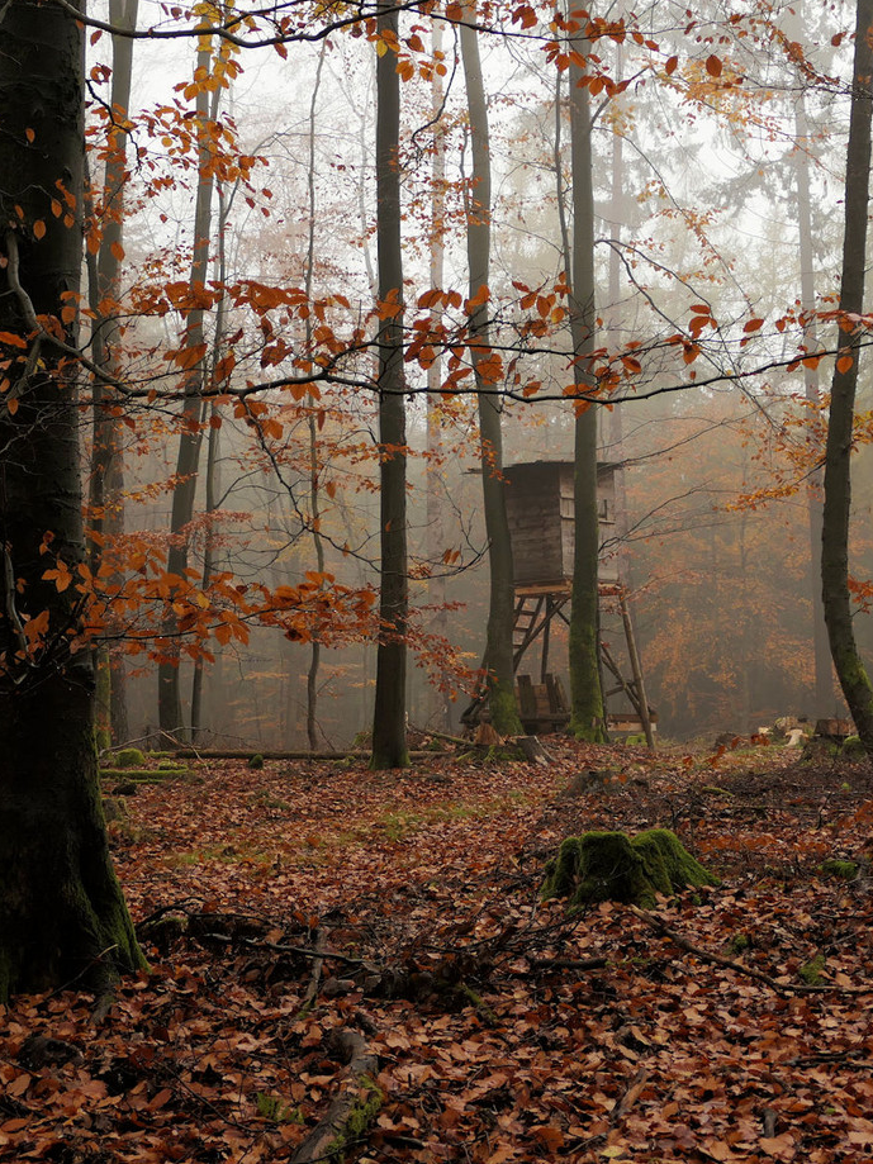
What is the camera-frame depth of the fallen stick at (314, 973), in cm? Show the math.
Edges: (325, 926), (307, 1011)
Real span across the view ≈ 36.1 cm
Span in the image = √((325 - 307)² + (1011 - 926)²) = 87 px
Focal length ≈ 1050 px
Distance = focal length × real span / span in the image = 1050 × 36.1 / 87 = 435.7 cm
